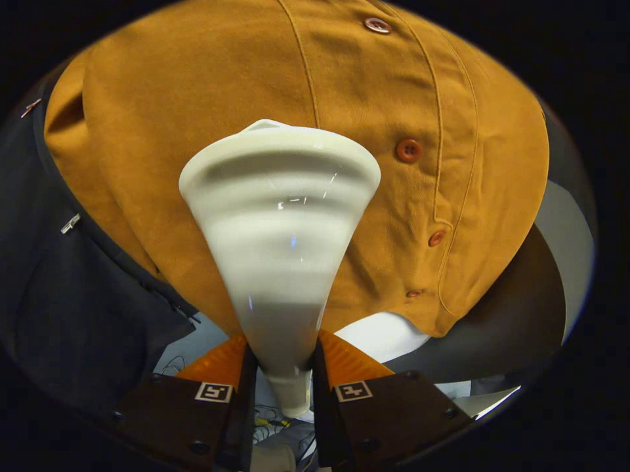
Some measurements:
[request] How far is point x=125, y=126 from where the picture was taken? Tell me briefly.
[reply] About 6.7 cm.
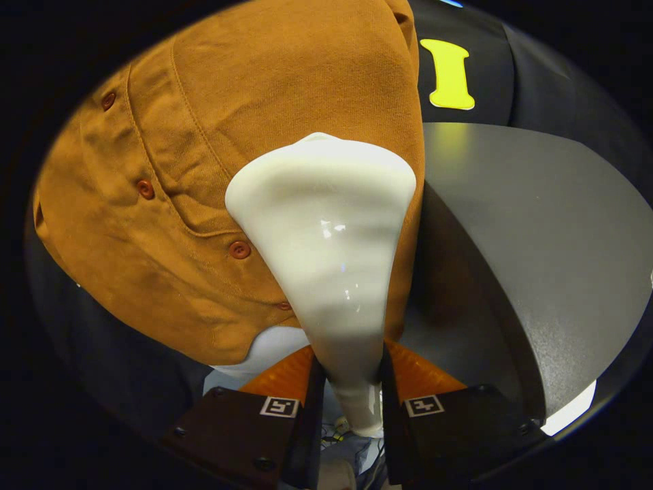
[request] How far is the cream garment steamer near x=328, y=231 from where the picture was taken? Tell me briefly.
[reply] About 10.2 cm.
